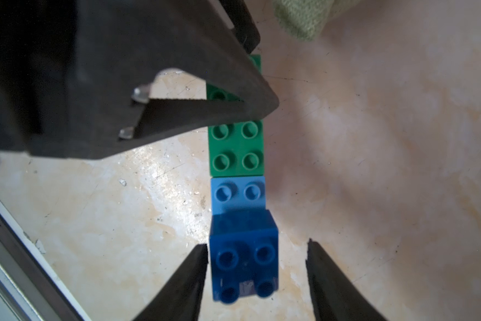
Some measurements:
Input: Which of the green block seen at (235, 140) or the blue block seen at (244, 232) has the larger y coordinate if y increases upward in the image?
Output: the green block
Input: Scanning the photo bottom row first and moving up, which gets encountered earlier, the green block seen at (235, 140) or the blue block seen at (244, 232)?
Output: the blue block
